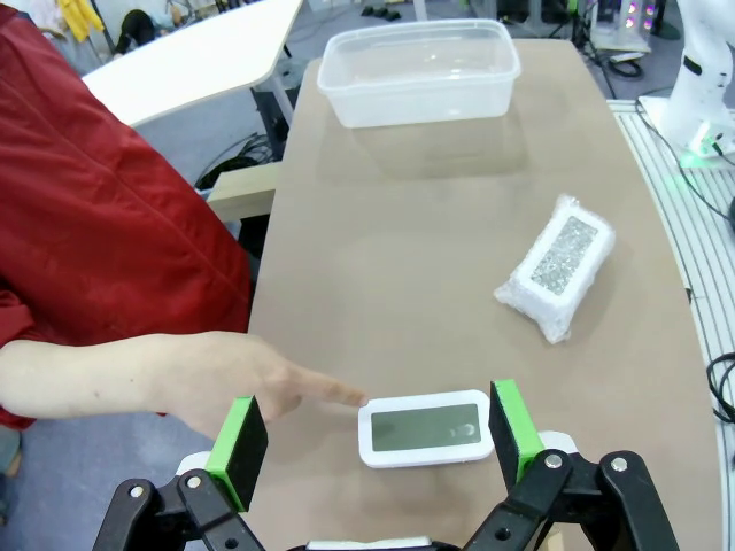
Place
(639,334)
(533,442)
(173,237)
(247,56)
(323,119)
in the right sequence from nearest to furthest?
(533,442) → (639,334) → (173,237) → (323,119) → (247,56)

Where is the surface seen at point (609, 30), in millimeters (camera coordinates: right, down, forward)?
(1496, -1595, 1981)

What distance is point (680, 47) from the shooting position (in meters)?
2.036

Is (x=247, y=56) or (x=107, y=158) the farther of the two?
(x=247, y=56)

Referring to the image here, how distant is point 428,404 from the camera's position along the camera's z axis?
411mm

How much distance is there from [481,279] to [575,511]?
0.441m

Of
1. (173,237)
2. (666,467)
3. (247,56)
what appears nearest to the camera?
(666,467)

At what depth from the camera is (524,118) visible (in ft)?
2.117

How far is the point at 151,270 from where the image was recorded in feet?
1.747

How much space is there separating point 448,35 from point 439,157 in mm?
277

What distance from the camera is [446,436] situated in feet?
1.282

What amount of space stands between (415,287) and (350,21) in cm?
295.3

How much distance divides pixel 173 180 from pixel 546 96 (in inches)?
25.84

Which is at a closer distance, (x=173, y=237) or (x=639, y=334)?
(x=639, y=334)

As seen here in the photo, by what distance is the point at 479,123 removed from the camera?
2.147 feet

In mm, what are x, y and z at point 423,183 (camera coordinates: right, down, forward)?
(77, -150, 611)

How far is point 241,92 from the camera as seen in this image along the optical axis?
2489 mm

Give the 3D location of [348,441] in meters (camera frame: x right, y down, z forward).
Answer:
(-0.026, 0.179, 0.450)

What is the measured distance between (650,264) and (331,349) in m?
0.442

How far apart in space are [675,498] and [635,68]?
2.560 metres

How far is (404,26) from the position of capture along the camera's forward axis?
67.6 cm

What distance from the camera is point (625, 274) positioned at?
0.480 meters

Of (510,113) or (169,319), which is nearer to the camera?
(169,319)
